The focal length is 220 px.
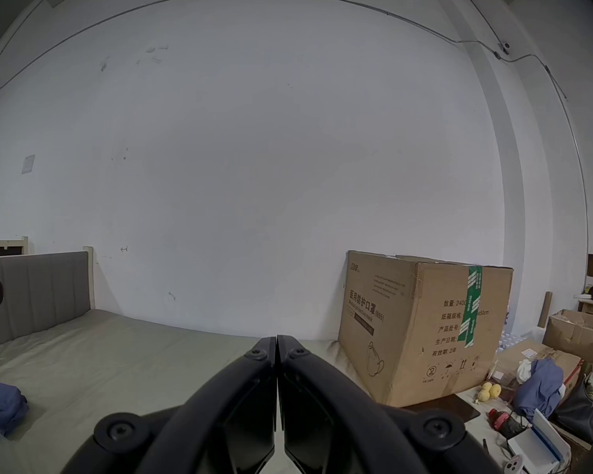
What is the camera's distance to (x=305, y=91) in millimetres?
1148

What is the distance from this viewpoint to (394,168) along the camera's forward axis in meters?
1.186

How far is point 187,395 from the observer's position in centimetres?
53.1

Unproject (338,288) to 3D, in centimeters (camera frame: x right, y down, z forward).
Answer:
(22.8, 27.3, 115.9)

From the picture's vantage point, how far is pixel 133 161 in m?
1.045

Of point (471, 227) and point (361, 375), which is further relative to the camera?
point (471, 227)

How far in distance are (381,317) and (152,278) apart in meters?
1.146

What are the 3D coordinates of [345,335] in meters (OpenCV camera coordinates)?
(0.255, 0.497, 1.048)

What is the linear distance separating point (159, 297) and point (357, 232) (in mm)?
1144

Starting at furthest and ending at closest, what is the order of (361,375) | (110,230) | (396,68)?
(396,68) → (110,230) → (361,375)

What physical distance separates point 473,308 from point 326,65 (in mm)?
1507

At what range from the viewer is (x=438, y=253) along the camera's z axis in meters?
1.218

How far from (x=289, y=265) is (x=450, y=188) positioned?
1.144 m

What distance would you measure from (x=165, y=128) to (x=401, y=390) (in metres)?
1.664

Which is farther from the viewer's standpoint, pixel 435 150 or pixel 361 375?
pixel 435 150

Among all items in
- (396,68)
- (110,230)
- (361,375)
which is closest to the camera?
(361,375)

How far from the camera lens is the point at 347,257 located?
1.164 meters

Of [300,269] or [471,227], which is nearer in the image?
[300,269]

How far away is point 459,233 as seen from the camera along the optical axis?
48.50 inches

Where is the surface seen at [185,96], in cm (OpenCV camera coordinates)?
(-65.9, -86.8, 108.2)

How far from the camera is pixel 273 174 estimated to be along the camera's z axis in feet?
3.704

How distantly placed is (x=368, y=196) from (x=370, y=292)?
0.555 m

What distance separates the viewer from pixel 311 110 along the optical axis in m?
1.149
